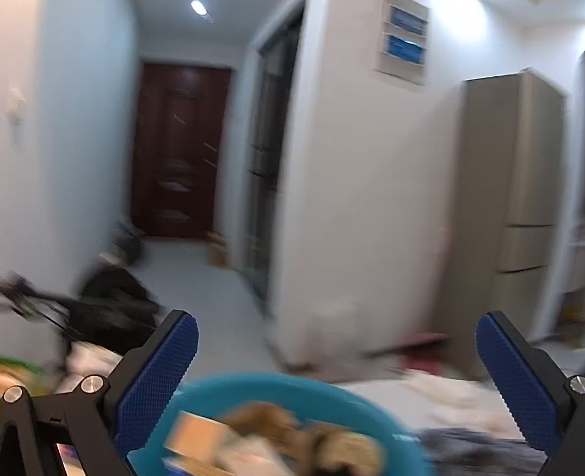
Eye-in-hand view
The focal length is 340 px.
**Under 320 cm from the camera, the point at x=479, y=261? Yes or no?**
yes

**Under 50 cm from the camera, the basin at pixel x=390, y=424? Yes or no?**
yes

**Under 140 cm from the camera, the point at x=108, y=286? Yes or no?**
yes

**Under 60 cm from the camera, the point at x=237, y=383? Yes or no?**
yes

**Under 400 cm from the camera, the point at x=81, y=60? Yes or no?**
yes

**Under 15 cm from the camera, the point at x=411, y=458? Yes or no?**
no

